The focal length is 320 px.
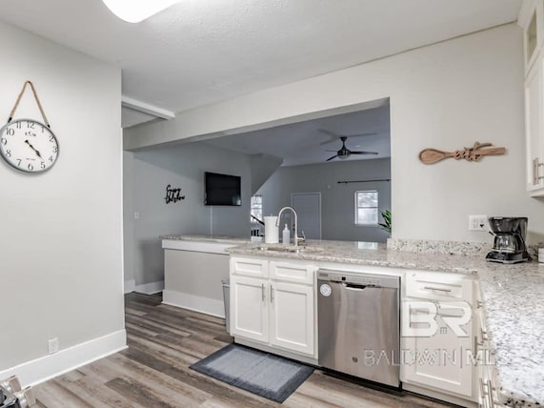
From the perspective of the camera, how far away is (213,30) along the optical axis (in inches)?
86.1

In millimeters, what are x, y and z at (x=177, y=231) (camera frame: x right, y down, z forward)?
(-1577, 452, 5236)

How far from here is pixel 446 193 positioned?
2451mm

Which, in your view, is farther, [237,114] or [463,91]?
[237,114]

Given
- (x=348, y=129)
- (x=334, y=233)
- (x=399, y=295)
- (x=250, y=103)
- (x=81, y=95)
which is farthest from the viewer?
(x=334, y=233)

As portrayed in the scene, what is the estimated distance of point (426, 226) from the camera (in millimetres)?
2523

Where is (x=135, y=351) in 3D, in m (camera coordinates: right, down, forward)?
(-1.19, 1.28, 2.71)

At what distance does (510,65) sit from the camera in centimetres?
225

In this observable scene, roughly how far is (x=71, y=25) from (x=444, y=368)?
326cm

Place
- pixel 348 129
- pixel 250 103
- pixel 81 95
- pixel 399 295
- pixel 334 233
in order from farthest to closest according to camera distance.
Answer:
pixel 334 233 → pixel 348 129 → pixel 250 103 → pixel 81 95 → pixel 399 295

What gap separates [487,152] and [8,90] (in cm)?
334

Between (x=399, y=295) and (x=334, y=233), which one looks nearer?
(x=399, y=295)

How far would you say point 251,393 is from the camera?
2.13 meters

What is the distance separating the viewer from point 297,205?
9.34 metres

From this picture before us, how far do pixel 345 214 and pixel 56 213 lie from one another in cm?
725

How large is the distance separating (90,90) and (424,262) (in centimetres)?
285

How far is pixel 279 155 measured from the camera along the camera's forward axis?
24.1ft

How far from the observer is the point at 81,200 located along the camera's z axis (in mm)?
2480

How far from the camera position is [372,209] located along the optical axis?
827cm

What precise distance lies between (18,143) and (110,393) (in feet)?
5.92

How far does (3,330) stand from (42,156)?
3.94 feet

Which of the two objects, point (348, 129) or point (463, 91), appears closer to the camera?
point (463, 91)

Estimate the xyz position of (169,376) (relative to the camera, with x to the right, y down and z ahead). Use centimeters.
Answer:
(-76, 127, 232)
